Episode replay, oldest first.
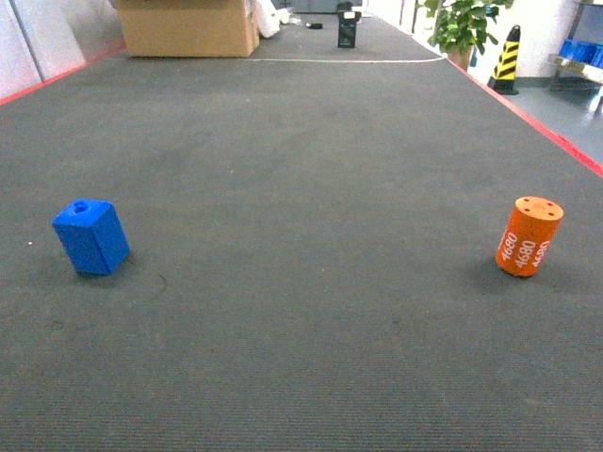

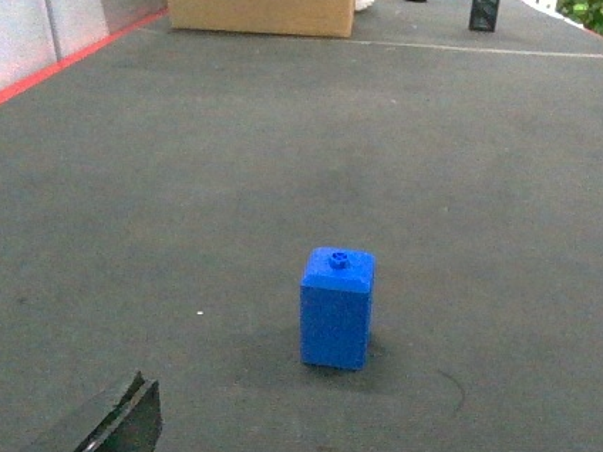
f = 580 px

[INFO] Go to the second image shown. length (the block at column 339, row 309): 8.4 centimetres
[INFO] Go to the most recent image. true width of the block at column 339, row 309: 4.7 centimetres
